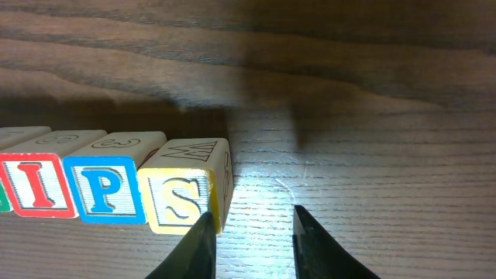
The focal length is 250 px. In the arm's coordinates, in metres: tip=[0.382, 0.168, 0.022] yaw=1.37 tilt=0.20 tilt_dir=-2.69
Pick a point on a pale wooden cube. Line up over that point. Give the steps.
Pale wooden cube: pixel (32, 171)
Spot straight below the gripper: (252, 192)
Gap right in the image: about -0.085 m
Gap up in the image: about 0.020 m
Image right, in the arm's axes = (cos(yaw), sin(yaw)) = (cos(1.37), sin(1.37)) = (0.199, 0.980)
Image up, in the arm's axes = (-sin(yaw), cos(yaw)) = (-0.980, 0.199)
Move = gap right * image right + gap up * image up = -0.085 * (0.199, 0.980) + 0.020 * (-0.980, 0.199) = (-0.037, -0.079) m
New position = tip + move = (0.382, 0.168) + (-0.037, -0.079) = (0.345, 0.089) m
Distance to move = sqrt((-0.037)^2 + (-0.079)^2) = 0.087 m
Already lined up (within 0.02 m)? 0.087 >= 0.02, so no
